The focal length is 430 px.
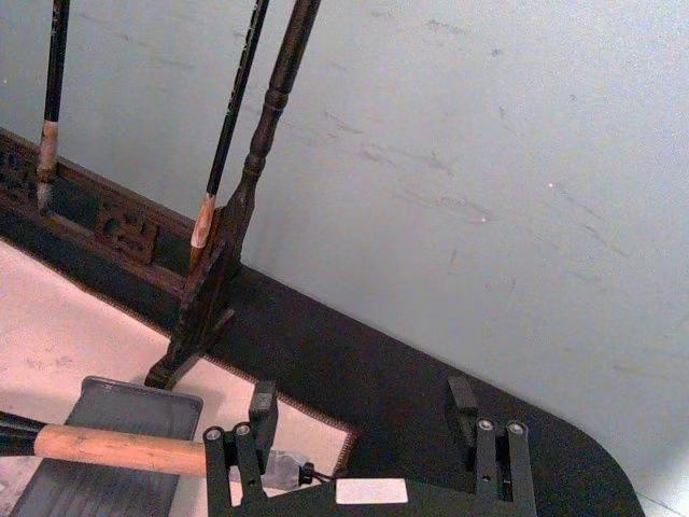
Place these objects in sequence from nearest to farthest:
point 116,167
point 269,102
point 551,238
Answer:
point 269,102 < point 551,238 < point 116,167

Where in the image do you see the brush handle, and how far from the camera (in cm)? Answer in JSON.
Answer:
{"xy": [118, 445], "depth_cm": 17.8}

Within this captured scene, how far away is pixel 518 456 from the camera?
0.126m

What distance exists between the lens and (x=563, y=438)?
40.7 centimetres

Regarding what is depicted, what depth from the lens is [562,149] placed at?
14.14 inches

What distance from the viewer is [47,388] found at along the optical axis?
26.4 cm

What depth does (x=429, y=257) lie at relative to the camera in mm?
424

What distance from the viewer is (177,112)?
1.453ft

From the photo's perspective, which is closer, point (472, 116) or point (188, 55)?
point (472, 116)

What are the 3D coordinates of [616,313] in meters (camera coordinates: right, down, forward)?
(0.258, 0.052, 0.395)

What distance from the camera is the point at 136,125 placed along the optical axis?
461 mm

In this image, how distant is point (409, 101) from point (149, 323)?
292mm

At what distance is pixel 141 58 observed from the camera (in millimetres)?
432

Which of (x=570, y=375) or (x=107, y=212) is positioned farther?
(x=570, y=375)

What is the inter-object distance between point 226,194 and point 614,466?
471 millimetres

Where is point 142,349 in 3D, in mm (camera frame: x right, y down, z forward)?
(-150, 68, 317)

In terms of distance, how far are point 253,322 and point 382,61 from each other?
0.863 feet

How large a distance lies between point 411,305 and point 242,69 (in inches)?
11.54
